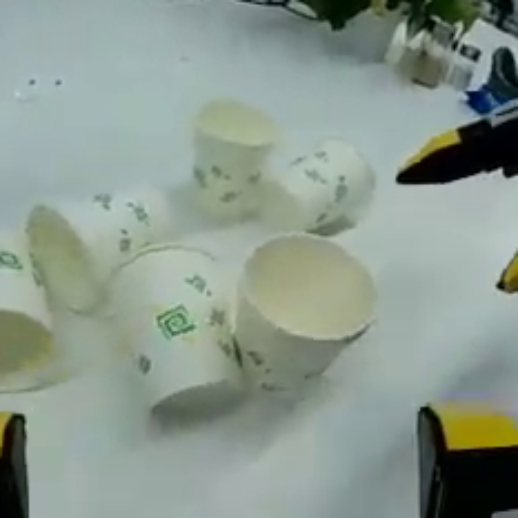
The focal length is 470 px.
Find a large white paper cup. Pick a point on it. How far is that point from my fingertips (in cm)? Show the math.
Where the fingertips would meet: pixel (210, 378), depth: about 12.4 cm
Large white paper cup: pixel (303, 292), depth: about 25.8 cm
Forward = object depth - fingertip depth = 25.8 - 12.4 = 13.4 cm
Right of the fingertips: about 5.0 cm
Down from the fingertips: about 0.3 cm
Distance = sqrt(forward^2 + right^2 + down^2) = sqrt(13.4^2 + 5.0^2 + 0.3^2) = 14.3 cm
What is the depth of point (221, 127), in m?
0.367
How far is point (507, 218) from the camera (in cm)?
48.7
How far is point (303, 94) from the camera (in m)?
0.645
